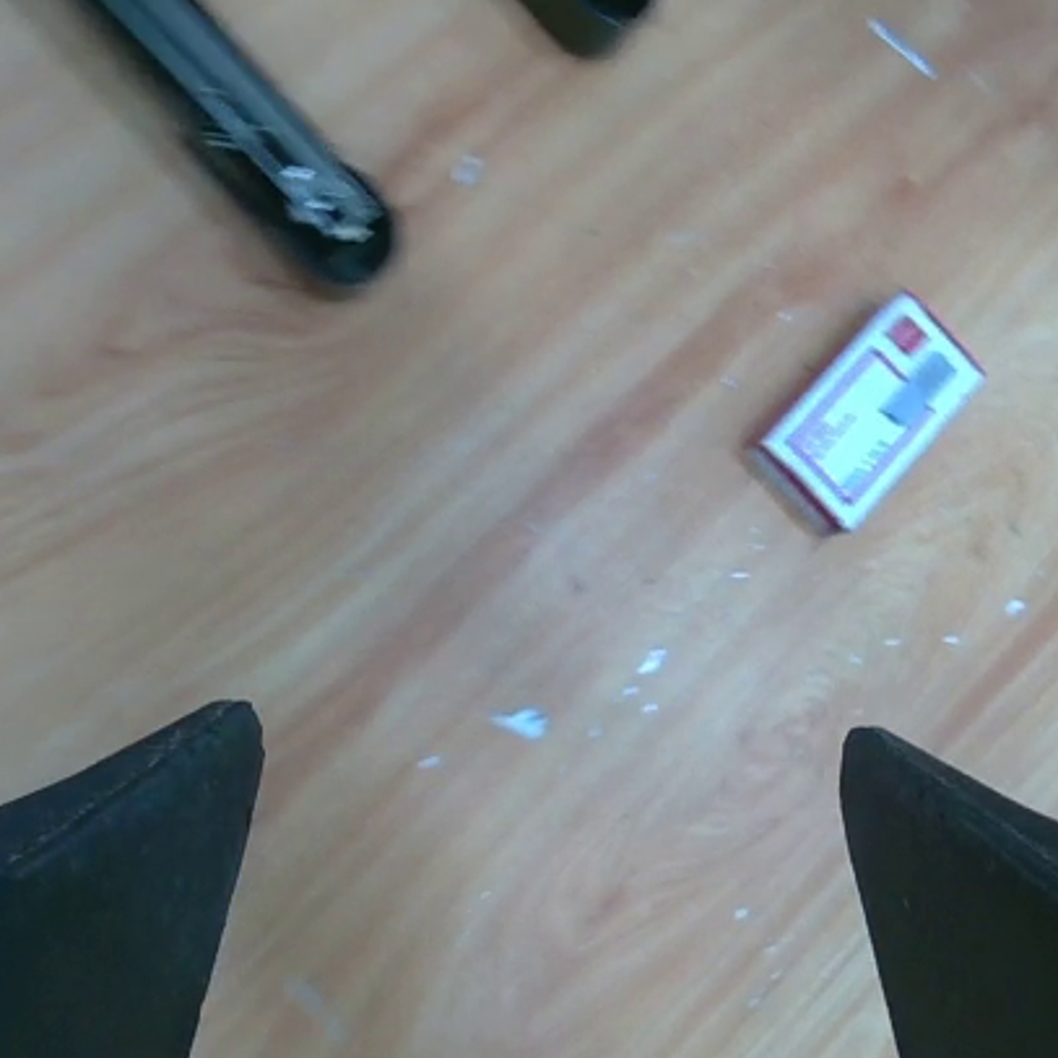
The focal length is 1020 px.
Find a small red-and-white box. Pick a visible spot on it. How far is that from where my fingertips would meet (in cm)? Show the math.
Where the fingertips would meet: at (543, 736), depth ≈ 14.9 cm
Small red-and-white box: at (872, 412), depth ≈ 30.3 cm
Ahead = object depth - fingertip depth = 30.3 - 14.9 = 15.4 cm
Right of the fingertips ≈ 9.7 cm
Down from the fingertips ≈ -7.8 cm
Distance = √(ahead² + right² + down²) = √(15.4² + 9.7² + (-7.8)²) = 19.8 cm
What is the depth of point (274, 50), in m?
0.282
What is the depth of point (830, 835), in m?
0.307
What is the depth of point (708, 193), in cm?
31.2
